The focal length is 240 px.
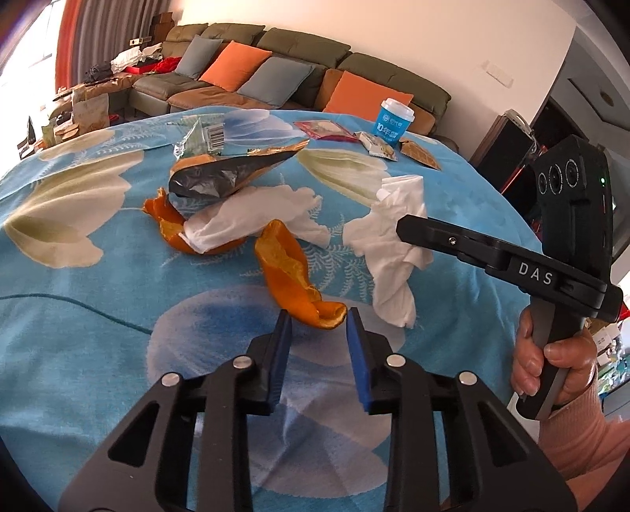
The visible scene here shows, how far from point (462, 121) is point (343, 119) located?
1429 mm

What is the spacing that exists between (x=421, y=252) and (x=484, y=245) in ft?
0.166

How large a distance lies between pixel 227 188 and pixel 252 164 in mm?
21

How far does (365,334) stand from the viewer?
100 mm

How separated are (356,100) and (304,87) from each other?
373 millimetres

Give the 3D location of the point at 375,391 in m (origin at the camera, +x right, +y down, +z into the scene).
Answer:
(0.019, 0.047, 0.071)

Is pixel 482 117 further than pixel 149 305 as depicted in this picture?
Yes

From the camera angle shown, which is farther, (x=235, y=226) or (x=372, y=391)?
(x=235, y=226)

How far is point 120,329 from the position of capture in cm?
9.2

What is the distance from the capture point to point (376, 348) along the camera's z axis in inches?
3.63

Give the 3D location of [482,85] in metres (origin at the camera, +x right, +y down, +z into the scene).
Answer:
(1.082, -1.105, 1.030)

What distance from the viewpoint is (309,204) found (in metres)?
0.172

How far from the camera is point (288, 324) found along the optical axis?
0.111 m

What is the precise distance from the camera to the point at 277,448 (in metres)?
0.087

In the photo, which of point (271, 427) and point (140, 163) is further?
point (140, 163)

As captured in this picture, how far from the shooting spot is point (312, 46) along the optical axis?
4.020ft

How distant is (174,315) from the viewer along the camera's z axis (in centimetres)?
11.2

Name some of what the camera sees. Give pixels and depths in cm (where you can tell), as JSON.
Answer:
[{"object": "pink knitted sleeve", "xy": [582, 437]}, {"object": "curled orange peel", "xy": [299, 284], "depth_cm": 13.2}]
